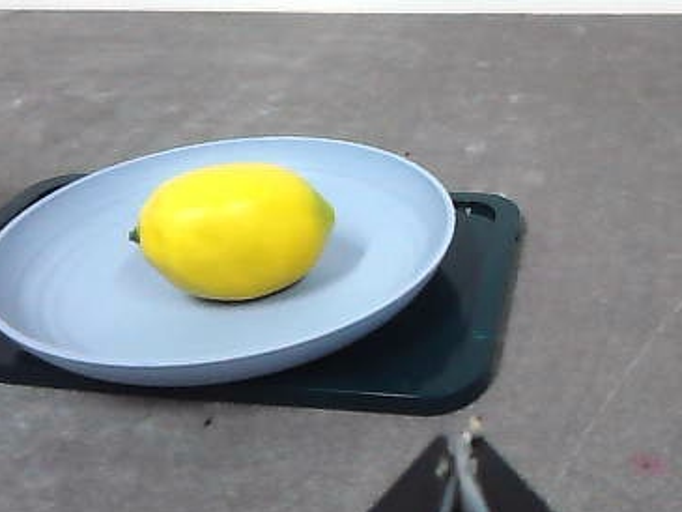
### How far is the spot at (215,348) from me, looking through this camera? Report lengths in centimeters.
~34.6 cm.

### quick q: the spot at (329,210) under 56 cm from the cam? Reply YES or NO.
YES.

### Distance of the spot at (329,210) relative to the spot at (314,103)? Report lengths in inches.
~9.0 in.

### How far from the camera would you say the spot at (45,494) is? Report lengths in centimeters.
~29.8 cm.

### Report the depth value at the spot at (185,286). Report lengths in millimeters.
~355 mm.

